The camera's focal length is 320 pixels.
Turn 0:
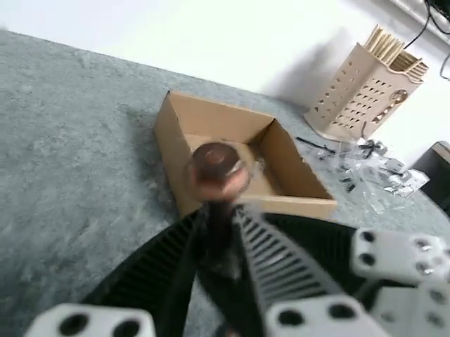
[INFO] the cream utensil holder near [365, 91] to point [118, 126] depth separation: 20.1 cm
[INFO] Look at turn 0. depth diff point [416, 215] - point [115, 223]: 26.7 cm
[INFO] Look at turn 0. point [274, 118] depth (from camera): 41.3 cm
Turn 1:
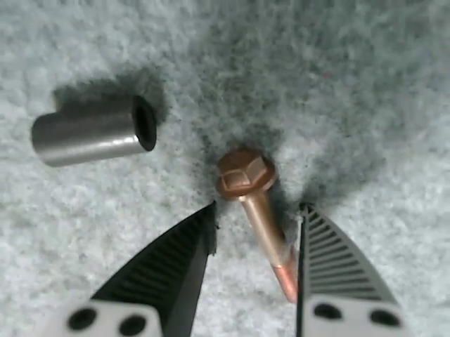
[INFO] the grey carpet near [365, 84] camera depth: 11.1 cm
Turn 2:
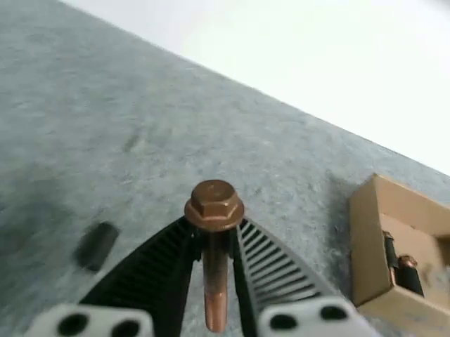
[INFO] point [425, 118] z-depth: 48.0 cm
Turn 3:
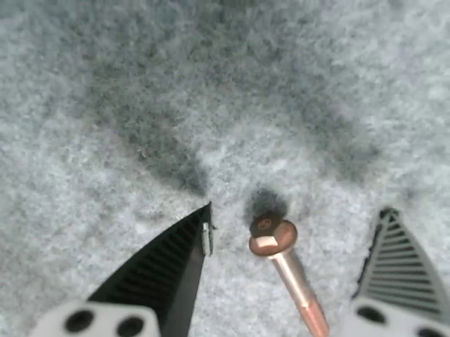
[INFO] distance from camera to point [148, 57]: 11.4 cm
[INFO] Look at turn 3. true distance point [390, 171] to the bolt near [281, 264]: 5.9 cm
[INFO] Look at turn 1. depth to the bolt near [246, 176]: 11.3 cm
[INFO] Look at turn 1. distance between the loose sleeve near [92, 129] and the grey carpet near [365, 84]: 9.7 cm
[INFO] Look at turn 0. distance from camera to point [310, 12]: 52.1 cm
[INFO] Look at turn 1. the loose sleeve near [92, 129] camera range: 11.1 cm
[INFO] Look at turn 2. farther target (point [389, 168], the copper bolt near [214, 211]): point [389, 168]
